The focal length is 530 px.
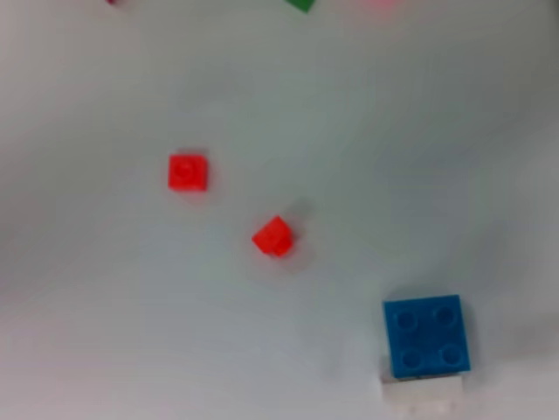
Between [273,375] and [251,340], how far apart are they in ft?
0.058

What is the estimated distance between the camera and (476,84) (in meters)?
0.242

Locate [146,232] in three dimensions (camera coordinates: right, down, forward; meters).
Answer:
(-0.064, 0.009, 0.244)

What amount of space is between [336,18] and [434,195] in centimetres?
9.6

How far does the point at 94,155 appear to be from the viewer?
0.829ft

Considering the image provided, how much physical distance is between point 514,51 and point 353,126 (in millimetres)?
80

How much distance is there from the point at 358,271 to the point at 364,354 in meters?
0.035

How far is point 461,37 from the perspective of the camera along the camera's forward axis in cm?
24.6

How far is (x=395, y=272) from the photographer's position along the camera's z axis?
232 millimetres

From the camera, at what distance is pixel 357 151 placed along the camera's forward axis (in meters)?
0.242

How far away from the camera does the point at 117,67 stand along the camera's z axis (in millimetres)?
259

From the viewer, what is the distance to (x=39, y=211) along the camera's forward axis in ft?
0.822

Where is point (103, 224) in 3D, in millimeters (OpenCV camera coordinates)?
(-84, 5, 247)

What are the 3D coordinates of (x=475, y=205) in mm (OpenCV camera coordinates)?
(84, -3, 234)

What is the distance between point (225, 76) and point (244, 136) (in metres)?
0.031

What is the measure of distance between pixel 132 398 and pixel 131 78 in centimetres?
14.8

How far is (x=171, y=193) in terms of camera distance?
246mm

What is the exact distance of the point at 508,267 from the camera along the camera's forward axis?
0.749ft
